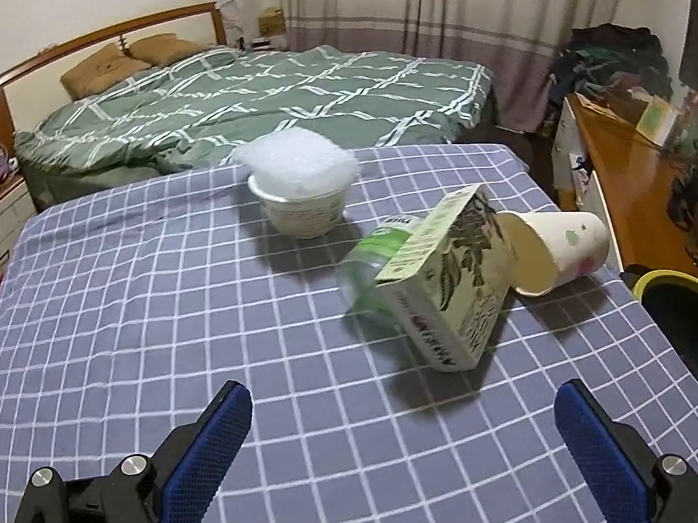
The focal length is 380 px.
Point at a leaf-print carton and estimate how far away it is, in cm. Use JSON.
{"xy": [451, 285], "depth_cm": 21.5}
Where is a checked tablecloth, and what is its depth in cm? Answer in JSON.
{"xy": [159, 309], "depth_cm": 25.1}
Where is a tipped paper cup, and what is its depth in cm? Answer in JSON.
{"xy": [555, 251], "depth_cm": 25.0}
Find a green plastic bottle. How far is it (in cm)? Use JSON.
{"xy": [378, 260], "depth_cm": 23.8}
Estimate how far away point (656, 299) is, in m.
0.42
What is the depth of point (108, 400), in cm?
18.9
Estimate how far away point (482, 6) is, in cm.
221.6
